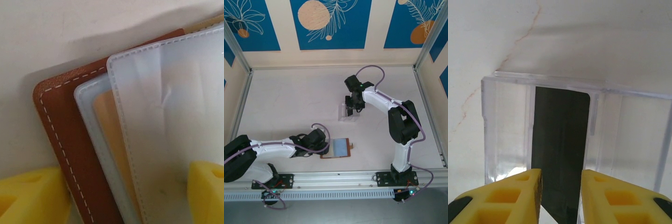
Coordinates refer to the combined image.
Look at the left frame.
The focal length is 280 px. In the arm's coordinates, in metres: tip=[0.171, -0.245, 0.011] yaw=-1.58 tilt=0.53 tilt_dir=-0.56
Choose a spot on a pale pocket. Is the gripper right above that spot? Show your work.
Pale pocket: at (197, 102)
Spot straight below the gripper: (125, 175)
Error right in the image: about 0.025 m
Error up in the image: about 0.024 m
Image right, in the arm's axes = (cos(yaw), sin(yaw)) = (cos(-1.58), sin(-1.58)) = (-0.009, -1.000)
Image up, in the arm's axes = (-sin(yaw), cos(yaw)) = (1.000, -0.009)
Move = error right * image right + error up * image up = 0.025 * (-0.009, -1.000) + 0.024 * (1.000, -0.009) = (0.024, -0.025) m
Goal = tip + move = (0.171, -0.245) + (0.024, -0.025) = (0.195, -0.270) m
Length of the move = sqrt(0.024^2 + (-0.025)^2) = 0.035 m
Lined up (within 0.02 m)? 0.035 >= 0.02, so no
